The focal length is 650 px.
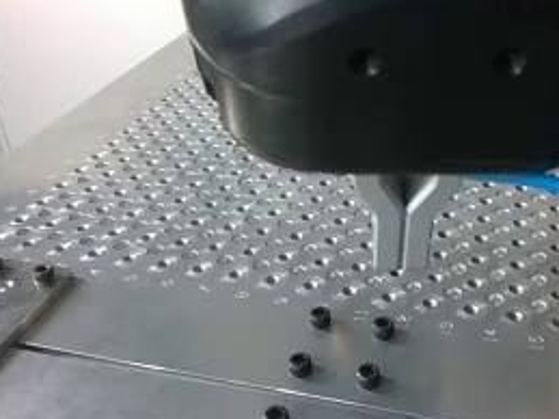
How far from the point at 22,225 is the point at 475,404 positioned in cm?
27.1

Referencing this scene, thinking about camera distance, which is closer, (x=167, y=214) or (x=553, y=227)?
(x=553, y=227)

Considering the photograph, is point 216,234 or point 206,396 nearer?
point 206,396

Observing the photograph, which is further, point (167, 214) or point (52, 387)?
point (167, 214)

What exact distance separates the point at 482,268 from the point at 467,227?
4.0 centimetres

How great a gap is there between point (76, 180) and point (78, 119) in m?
0.096

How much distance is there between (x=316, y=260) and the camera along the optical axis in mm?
345

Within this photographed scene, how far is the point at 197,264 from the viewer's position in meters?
0.350

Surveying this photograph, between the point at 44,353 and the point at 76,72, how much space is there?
1.491 metres

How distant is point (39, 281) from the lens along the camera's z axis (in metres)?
0.337

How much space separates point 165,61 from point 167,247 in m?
0.300

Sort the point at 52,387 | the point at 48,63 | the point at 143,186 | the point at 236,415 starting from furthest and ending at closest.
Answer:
the point at 48,63 > the point at 143,186 > the point at 52,387 > the point at 236,415

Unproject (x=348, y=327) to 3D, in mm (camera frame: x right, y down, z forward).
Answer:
(32, 54, 299)

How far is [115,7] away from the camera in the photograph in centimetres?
155.4

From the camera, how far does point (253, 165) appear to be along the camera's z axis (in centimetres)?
43.9

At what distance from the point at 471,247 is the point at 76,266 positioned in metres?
0.208

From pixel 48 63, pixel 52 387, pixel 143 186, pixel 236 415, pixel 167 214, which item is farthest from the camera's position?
pixel 48 63

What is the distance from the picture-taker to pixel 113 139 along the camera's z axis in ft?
1.586

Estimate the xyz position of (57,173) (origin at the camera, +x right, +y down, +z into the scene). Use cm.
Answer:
(-14.2, -2.3, 44.4)

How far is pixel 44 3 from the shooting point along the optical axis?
1612 mm

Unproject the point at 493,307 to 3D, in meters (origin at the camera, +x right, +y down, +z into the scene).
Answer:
(0.101, 0.047, 0.302)

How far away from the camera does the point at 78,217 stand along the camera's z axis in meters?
0.402

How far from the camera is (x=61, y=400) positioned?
27.6 centimetres
